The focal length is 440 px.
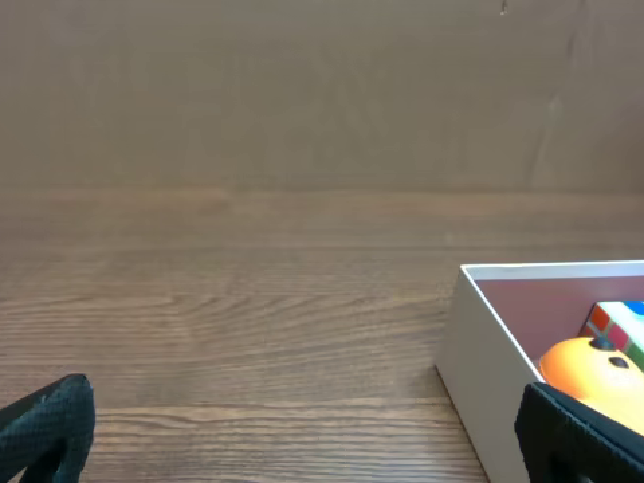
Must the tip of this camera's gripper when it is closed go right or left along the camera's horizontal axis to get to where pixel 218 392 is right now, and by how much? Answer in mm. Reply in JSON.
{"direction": "left", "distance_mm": 69}

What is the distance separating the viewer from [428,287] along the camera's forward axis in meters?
0.424

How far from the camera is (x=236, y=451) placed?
265 mm

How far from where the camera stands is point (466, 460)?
0.269m

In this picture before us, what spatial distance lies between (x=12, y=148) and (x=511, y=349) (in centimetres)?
62.4

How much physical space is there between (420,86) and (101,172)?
1.439ft

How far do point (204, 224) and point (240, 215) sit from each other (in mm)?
47

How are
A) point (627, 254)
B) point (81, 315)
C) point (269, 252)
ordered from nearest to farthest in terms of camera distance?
point (81, 315) < point (269, 252) < point (627, 254)

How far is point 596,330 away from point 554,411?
28.8 cm

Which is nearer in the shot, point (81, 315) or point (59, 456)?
point (59, 456)

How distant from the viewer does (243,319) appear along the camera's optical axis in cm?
37.0

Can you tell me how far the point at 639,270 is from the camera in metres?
0.310

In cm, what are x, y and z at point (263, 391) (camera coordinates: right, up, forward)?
(-4.2, -10.6, 30.6)

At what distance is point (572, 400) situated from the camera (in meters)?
0.083

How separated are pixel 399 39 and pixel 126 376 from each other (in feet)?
1.546

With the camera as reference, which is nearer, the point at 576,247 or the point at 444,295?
the point at 444,295

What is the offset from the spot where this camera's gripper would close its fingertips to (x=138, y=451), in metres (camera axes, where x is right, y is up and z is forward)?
(-0.108, -0.094, 0.165)

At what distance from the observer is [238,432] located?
0.276m

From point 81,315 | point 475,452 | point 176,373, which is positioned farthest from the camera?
point 81,315

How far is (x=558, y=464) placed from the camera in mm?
83

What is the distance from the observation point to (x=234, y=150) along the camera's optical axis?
0.582 metres

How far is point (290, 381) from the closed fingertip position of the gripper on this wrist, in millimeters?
231

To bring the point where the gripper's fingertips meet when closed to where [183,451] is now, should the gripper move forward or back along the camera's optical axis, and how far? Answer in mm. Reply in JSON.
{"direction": "forward", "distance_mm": 167}

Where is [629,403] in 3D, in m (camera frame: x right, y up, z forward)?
(0.158, -0.083, 0.226)

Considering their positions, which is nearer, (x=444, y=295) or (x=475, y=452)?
(x=475, y=452)

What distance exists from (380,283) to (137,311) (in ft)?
0.734

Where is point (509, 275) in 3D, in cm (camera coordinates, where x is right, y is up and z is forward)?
(12.6, -2.3, 29.8)
